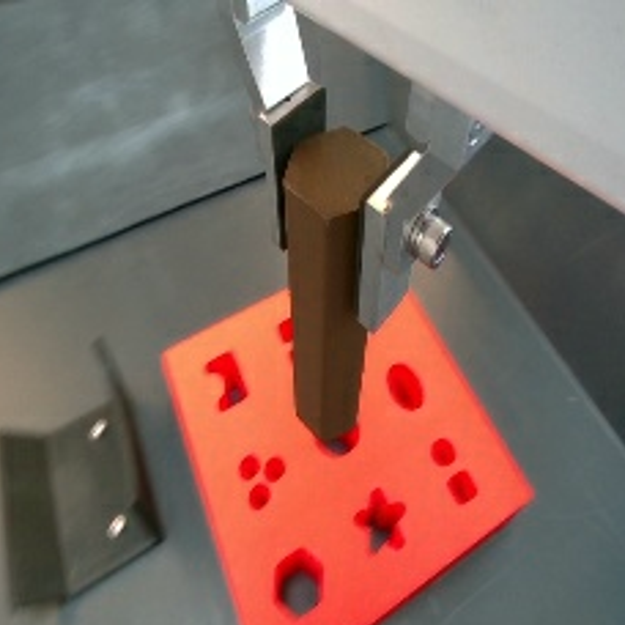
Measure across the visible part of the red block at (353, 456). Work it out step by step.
True size ≈ 22.8 cm
Endpoints: (212, 528), (471, 398)
Size in pixels = √((471 − 212)² + (528 − 398)²) = 290 px
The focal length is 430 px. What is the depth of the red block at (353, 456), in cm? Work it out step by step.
Depth = focal length × true size / size in pixels = 430 × 22.8 / 290 = 33.8 cm
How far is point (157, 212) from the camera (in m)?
0.52
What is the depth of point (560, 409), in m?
0.42
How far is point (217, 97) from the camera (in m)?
0.52
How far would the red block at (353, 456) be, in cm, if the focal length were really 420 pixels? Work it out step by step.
Depth = focal length × true size / size in pixels = 420 × 22.8 / 290 = 33.0 cm
